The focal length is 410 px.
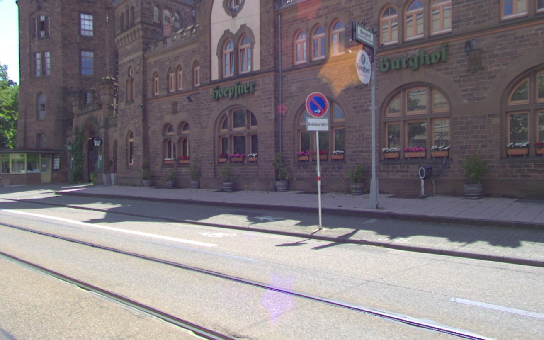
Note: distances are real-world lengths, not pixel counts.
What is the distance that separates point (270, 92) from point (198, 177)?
651cm

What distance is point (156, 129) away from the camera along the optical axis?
80.6 feet

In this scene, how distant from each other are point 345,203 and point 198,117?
1146cm

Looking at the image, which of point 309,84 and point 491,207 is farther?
point 309,84

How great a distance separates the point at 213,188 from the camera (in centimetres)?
2068

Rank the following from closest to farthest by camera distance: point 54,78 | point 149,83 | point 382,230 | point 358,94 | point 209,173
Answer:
1. point 382,230
2. point 358,94
3. point 209,173
4. point 149,83
5. point 54,78

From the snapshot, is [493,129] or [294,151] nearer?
[493,129]

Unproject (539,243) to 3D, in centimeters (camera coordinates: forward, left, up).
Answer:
(778, -494, -131)

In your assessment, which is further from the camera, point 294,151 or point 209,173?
point 209,173

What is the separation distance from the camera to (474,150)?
13375mm

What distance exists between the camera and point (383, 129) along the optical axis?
50.9ft

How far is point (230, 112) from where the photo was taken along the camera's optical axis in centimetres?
2025

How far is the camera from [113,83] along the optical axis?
2980 cm

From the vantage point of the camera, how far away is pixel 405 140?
15033 millimetres

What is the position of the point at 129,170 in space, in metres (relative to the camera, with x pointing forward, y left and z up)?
(26.09, 9.04, -0.02)

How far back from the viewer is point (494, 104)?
12986mm

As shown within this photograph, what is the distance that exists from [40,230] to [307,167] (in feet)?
34.5

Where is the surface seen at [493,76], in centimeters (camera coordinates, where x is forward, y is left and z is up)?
(1298, -685, 282)

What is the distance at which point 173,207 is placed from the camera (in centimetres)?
1574

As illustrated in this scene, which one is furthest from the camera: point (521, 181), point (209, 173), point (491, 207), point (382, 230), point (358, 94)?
point (209, 173)

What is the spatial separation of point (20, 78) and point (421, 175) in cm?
3897

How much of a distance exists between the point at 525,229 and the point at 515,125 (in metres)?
5.20

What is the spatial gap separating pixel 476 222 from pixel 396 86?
6760 millimetres
